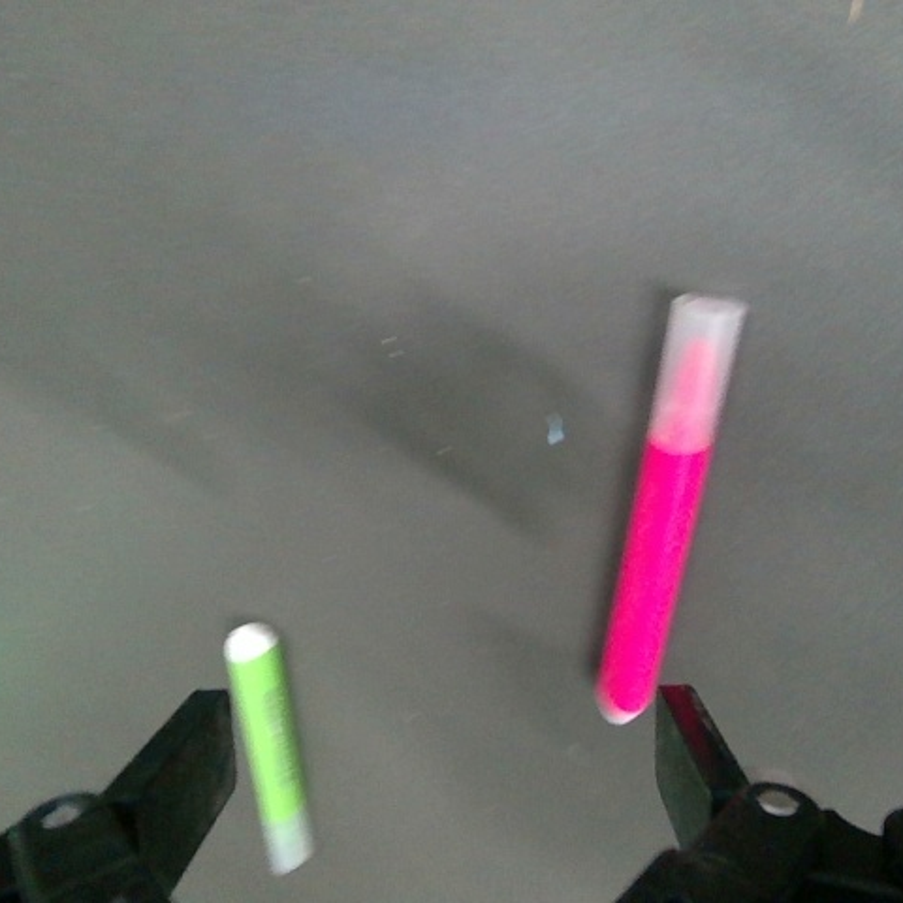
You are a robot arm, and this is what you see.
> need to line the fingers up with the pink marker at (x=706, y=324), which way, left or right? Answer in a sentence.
The side of the gripper that the pink marker is on is the right.
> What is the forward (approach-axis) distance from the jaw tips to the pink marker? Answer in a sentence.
The approach depth from the fingertips to the pink marker is about 1.4 cm.
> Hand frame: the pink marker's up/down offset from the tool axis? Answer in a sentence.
In the wrist camera image, the vertical offset of the pink marker from the gripper's pointing line is 9.3 cm up.
